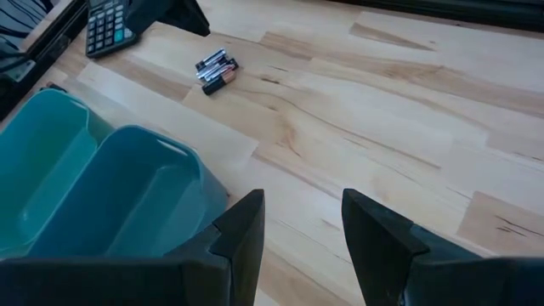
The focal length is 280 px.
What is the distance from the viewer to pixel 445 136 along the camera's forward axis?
0.27 metres

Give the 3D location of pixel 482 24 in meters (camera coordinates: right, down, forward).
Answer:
(0.229, -0.146, 0.304)

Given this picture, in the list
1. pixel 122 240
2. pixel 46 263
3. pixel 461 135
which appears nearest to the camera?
pixel 46 263

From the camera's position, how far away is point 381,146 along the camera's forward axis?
0.929 ft

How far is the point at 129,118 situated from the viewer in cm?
43.0

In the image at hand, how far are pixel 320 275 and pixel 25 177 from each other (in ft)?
1.40

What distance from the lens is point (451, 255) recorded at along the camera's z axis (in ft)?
0.19

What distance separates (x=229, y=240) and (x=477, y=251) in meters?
0.24

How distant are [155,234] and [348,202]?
29.0 centimetres

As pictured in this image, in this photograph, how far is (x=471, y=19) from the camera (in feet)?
1.01

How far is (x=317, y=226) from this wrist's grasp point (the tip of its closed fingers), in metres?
0.17

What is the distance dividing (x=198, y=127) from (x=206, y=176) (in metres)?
0.14

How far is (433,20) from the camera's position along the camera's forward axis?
32.5 centimetres

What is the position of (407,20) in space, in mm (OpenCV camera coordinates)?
(162, -166, 338)

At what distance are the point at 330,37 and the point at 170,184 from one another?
280mm

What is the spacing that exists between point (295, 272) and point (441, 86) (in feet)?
0.79

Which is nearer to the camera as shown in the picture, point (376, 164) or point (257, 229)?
point (257, 229)

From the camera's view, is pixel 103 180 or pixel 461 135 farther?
pixel 103 180

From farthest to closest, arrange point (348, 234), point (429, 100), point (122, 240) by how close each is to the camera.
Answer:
point (122, 240) → point (429, 100) → point (348, 234)

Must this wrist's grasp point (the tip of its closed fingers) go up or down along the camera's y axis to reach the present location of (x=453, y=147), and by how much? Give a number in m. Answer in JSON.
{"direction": "up", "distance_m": 0.027}

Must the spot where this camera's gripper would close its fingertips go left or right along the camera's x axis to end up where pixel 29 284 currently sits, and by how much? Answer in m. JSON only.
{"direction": "left", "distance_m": 0.043}

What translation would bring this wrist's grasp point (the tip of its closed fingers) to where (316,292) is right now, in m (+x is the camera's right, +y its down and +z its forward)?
(0.026, 0.103, 0.138)

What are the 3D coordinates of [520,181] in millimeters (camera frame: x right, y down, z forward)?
(207, 21, 232)

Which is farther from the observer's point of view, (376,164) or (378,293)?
(376,164)

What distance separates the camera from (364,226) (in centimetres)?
8.2

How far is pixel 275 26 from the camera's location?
0.41 m

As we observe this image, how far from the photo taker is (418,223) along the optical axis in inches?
9.60
